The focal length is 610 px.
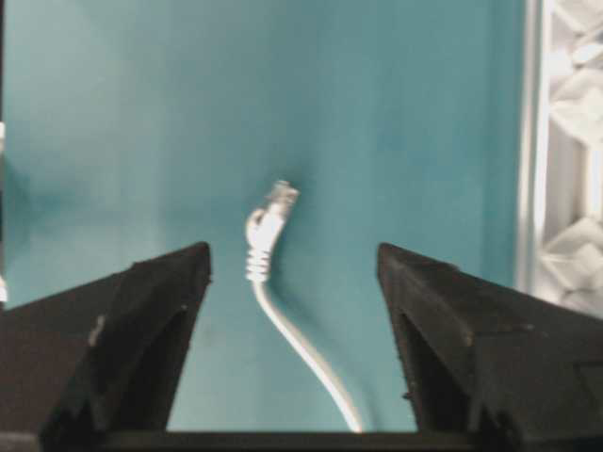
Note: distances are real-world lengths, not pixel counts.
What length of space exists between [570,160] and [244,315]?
0.130 meters

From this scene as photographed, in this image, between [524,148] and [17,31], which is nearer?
[524,148]

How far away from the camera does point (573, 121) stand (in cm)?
18.7

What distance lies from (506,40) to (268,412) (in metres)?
0.167

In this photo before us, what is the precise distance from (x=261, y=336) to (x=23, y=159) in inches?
4.72

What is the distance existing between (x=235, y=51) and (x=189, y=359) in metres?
0.122

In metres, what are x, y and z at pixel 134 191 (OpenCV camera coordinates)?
(-0.065, -0.017, 0.243)

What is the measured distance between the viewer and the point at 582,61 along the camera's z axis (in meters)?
0.183

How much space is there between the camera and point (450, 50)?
0.224 m

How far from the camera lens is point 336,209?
0.767 ft

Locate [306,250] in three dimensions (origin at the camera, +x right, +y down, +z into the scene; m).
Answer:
(0.003, 0.006, 0.236)

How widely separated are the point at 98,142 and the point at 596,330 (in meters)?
0.204

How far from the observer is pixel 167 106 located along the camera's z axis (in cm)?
23.9

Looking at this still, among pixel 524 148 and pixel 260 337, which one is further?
pixel 260 337

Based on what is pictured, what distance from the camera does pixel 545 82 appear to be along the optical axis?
7.59 inches

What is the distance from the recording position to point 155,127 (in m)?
0.240

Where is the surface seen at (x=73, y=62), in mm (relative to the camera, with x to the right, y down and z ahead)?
(-88, -68, 242)

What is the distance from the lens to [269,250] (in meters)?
0.231

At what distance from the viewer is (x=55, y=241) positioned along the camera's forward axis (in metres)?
0.248

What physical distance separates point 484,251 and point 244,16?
0.127m

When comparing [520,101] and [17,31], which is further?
[17,31]
